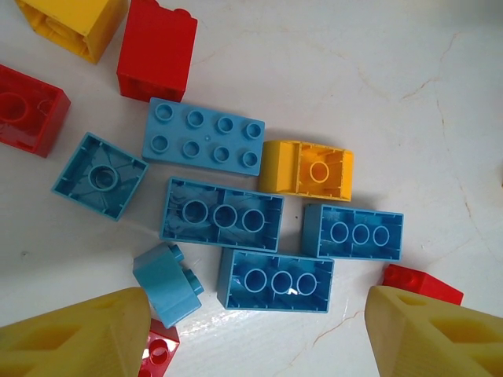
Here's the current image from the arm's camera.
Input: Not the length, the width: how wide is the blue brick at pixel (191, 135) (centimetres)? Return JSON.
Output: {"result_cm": 3.1}
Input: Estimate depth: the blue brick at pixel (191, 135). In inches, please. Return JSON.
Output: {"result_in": 6.4}
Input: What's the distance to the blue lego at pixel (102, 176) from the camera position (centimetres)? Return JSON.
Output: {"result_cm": 15.0}
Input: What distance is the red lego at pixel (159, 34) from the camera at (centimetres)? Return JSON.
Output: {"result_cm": 14.7}
